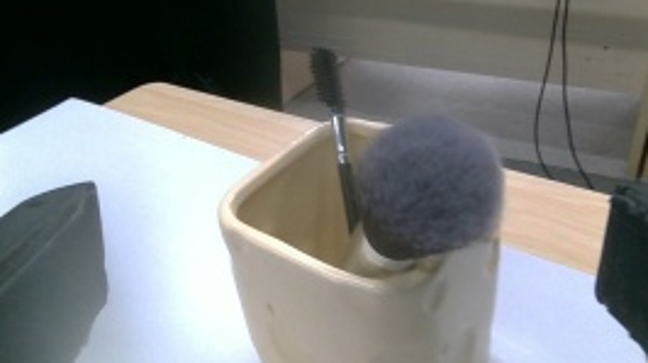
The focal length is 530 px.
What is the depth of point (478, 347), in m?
0.205
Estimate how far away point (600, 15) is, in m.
1.192
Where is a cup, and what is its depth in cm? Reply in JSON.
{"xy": [371, 334], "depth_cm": 15.3}
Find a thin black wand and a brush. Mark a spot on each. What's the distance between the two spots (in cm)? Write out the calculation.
Thin black wand: pixel (334, 137), depth ≈ 21.8 cm
Brush: pixel (425, 188), depth ≈ 11.4 cm
Difference in the image plane ≈ 2.1 cm
Depth difference = 21.8 - 11.4 = 10.4 cm
Total distance = sqrt(difference in the image plane^2 + depth difference^2) = sqrt(2.1^2 + 10.4^2) = 10.6 cm
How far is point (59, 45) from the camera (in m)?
1.148
